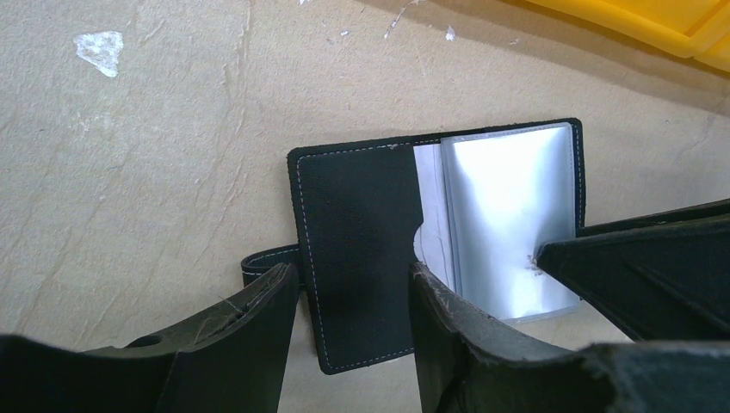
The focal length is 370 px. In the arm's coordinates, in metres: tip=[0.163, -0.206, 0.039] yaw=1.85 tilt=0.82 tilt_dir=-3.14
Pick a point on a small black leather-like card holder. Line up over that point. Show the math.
Small black leather-like card holder: pixel (354, 249)
Where the gripper would land: (341, 263)
Gap right in the picture ~ 0.006 m
Gap up in the picture ~ 0.006 m
Picture right, in the arm's axes = (cos(yaw), sin(yaw)) = (cos(1.85), sin(1.85)) = (-0.276, 0.961)
Picture up, in the arm's axes = (-sin(yaw), cos(yaw)) = (-0.961, -0.276)
Move = gap right * picture right + gap up * picture up = 0.006 * (-0.276, 0.961) + 0.006 * (-0.961, -0.276) = (-0.007, 0.004) m
New position = tip + move = (0.163, -0.206) + (-0.007, 0.004) = (0.156, -0.202) m
Length of the move = sqrt((-0.007)**2 + 0.004**2) = 0.008 m
Lined up already (within 0.02 m)? 0.008 < 0.02, so yes
